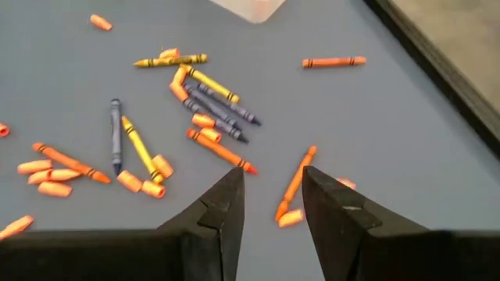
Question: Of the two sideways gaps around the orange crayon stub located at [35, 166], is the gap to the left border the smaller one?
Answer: yes

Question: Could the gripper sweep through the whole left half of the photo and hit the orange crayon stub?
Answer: yes

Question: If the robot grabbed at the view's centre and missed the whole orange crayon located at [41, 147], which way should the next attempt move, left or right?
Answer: left

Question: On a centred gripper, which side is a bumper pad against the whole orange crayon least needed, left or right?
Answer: right

